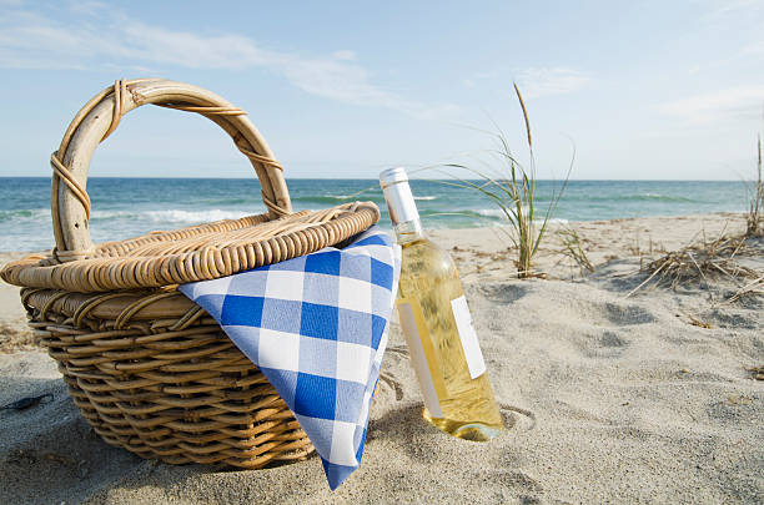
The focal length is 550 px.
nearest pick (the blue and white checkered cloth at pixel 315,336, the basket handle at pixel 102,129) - The blue and white checkered cloth.
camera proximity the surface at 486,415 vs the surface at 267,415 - The surface at 267,415.
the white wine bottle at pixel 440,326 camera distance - 56 cm.
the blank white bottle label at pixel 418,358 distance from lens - 57 cm.
